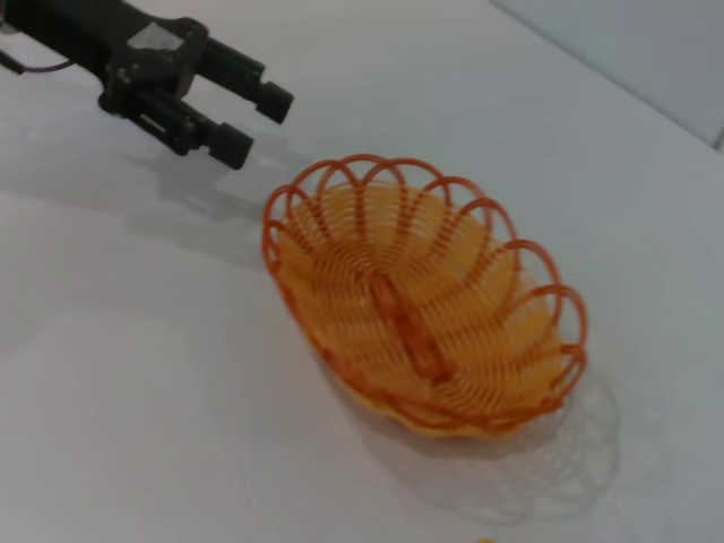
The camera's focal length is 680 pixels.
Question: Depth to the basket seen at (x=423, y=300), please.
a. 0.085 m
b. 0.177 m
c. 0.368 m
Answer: c

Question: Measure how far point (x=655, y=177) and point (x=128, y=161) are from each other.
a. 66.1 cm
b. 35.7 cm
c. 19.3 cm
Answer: b

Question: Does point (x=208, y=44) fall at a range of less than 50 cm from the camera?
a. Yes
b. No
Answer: a

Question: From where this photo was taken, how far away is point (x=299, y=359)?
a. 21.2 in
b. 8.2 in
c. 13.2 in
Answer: c

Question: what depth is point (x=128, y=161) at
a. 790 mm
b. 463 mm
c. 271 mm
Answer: b

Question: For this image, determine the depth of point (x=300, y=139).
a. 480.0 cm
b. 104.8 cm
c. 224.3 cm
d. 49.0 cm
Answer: d

